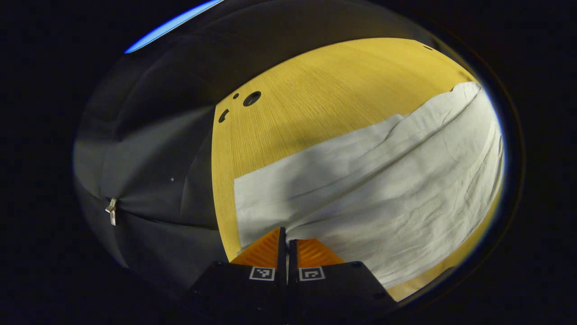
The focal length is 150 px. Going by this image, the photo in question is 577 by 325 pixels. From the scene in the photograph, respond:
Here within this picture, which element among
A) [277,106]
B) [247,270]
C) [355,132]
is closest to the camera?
[247,270]

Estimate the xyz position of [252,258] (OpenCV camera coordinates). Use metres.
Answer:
(-0.026, 0.078, 0.083)

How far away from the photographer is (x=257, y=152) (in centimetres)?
23.4

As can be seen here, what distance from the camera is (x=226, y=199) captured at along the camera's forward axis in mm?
225

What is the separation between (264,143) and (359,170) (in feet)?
0.52

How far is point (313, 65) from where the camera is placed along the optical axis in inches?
10.84

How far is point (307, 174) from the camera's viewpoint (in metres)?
0.17

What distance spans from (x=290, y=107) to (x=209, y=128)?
363 millimetres

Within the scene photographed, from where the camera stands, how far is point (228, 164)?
259 millimetres

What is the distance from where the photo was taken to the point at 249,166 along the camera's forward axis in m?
0.23

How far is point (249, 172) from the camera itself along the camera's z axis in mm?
216

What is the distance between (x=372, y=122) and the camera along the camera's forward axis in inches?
6.30

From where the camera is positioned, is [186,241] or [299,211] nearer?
[299,211]

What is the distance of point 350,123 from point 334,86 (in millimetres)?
105

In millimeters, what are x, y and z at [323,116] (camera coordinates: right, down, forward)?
(53, -82, 200)

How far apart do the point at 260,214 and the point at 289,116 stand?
0.593 ft

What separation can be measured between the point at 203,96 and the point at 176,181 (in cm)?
34.8

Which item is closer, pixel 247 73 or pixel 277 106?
pixel 277 106

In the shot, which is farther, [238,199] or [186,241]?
[186,241]

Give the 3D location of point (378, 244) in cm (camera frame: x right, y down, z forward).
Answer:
(8.8, 8.7, 9.9)

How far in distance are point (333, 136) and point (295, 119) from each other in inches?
3.04

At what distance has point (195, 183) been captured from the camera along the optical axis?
440mm

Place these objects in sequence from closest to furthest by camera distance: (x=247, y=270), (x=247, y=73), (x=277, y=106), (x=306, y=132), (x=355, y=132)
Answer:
(x=247, y=270), (x=355, y=132), (x=306, y=132), (x=277, y=106), (x=247, y=73)
